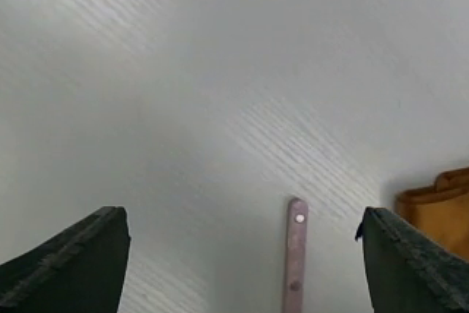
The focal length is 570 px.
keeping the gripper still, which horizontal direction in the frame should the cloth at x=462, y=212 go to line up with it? left
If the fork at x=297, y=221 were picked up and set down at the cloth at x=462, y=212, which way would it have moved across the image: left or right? right
